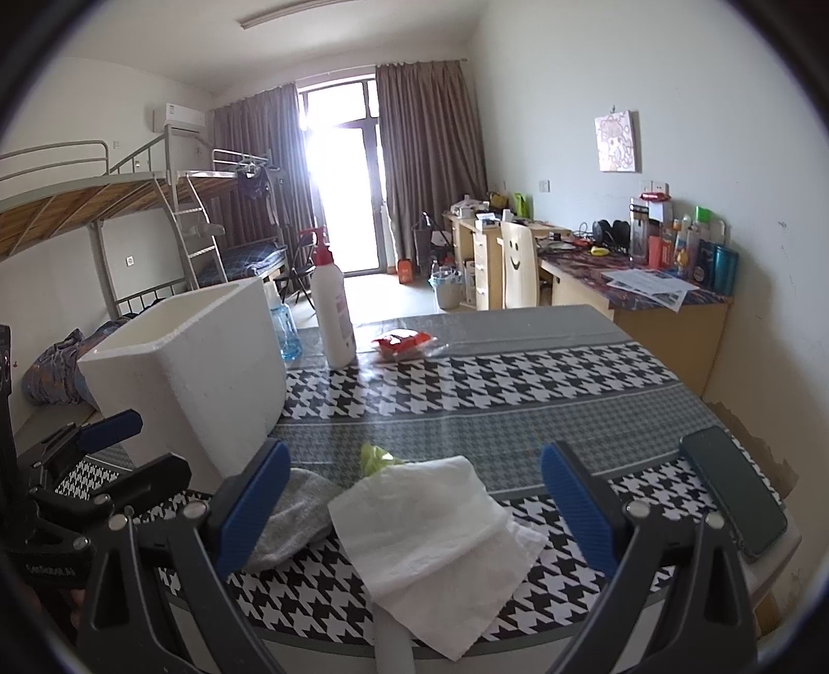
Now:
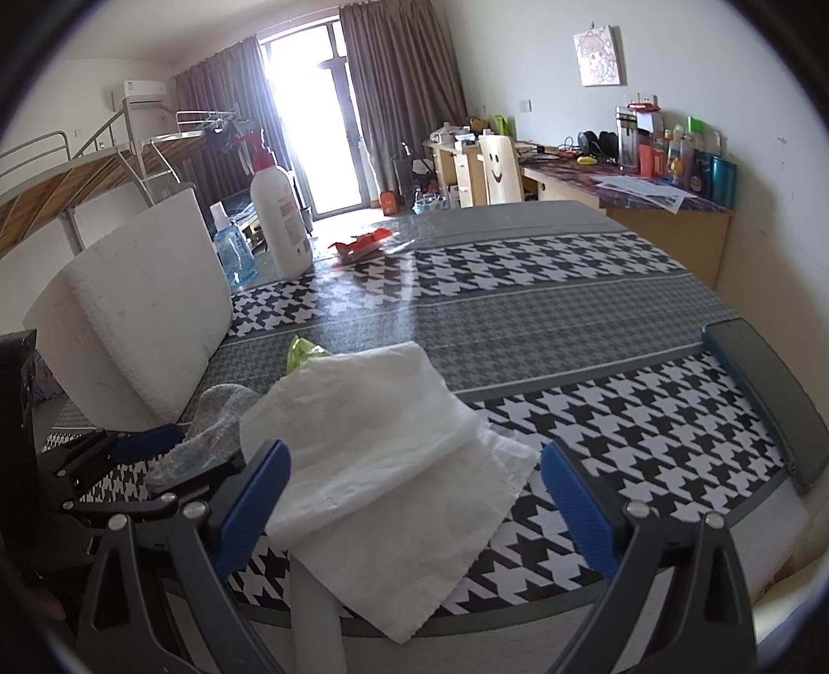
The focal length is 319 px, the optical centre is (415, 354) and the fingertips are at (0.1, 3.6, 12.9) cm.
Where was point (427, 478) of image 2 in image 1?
[473, 553]
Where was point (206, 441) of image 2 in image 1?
[292, 518]
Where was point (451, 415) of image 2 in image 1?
[490, 511]
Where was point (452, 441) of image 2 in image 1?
[491, 530]
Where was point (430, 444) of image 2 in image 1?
[476, 532]
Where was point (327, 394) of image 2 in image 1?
[404, 494]
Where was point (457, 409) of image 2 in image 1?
[493, 507]
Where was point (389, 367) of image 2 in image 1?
[448, 477]
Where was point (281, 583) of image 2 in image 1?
[361, 625]
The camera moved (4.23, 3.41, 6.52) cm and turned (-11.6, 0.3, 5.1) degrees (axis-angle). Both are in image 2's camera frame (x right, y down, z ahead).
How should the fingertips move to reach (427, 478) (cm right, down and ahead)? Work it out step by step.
In image 1: (473, 553)
Lens distortion: too large to triangulate
Depth by eye: about 13.8 cm
Right of the camera: about 0.6 cm
Down from the camera: about 5.7 cm
Offset = (right, down, depth) - fingertips = (0.6, 5.7, 13.8) - (0.1, 3.6, 12.9) = (0.5, 2.1, 0.9) cm
Between the fingers? no
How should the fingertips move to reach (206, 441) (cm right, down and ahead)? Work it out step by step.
In image 1: (292, 518)
Lens distortion: too large to triangulate
Depth by eye: about 15.6 cm
Right of the camera: about -12.5 cm
Down from the camera: about 5.3 cm
Offset = (right, down, depth) - fingertips = (-12.5, 5.3, 15.6) - (0.1, 3.6, 12.9) = (-12.6, 1.7, 2.7) cm
Between the fingers? no
